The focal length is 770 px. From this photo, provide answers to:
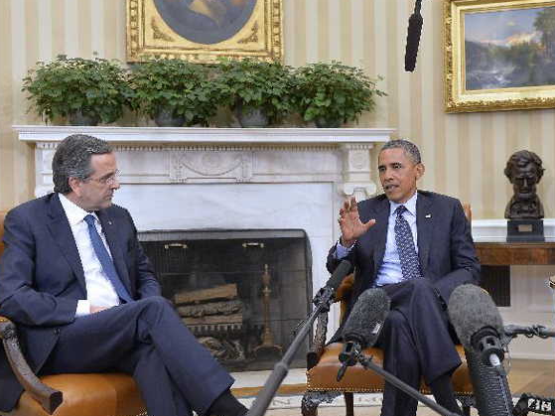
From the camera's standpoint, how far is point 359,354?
1.32 meters

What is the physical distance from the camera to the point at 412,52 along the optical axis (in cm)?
337

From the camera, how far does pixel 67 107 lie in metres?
5.10

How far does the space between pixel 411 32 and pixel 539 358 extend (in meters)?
3.17

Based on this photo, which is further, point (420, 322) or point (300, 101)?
point (300, 101)

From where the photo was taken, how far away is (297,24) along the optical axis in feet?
18.8

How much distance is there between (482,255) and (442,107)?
4.11 feet

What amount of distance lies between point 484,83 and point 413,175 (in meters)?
2.22

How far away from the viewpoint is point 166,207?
5421 millimetres

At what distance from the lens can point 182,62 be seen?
528 centimetres

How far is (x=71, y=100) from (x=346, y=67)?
1858mm

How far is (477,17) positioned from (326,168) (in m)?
1.57

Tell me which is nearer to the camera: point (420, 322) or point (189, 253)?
point (420, 322)

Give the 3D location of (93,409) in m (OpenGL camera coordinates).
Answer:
(-0.63, -0.70, -2.73)

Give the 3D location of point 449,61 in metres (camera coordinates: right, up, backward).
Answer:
(1.26, 1.08, -5.59)

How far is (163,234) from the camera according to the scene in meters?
5.37

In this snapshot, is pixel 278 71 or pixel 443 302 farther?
pixel 278 71

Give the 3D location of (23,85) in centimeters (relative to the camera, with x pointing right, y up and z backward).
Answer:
(-175, 84, -546)

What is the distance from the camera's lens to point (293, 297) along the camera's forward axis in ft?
18.1

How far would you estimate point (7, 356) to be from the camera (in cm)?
284

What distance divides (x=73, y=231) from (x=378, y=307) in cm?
201
